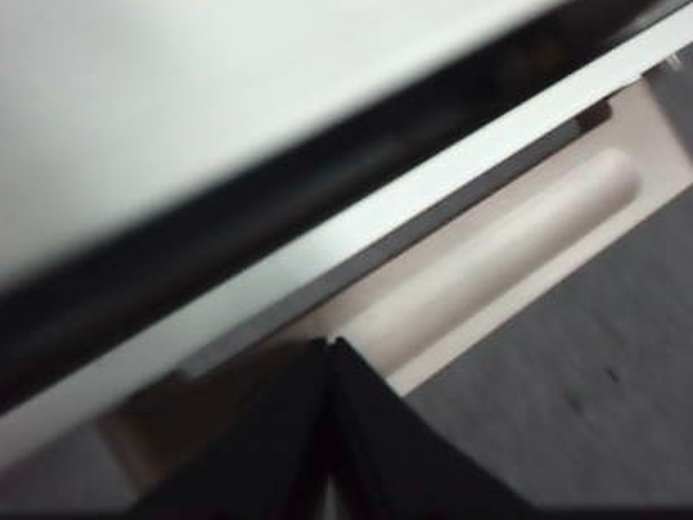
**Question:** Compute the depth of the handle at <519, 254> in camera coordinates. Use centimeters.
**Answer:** ~14.7 cm.

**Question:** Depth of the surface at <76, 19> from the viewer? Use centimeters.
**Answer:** ~12.6 cm.

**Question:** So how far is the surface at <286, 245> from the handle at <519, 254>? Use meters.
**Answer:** ~0.051 m.

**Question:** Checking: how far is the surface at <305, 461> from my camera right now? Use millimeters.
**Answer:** ~98 mm.

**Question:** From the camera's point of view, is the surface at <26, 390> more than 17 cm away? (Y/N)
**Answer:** N.

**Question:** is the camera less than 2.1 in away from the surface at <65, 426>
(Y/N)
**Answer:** N.

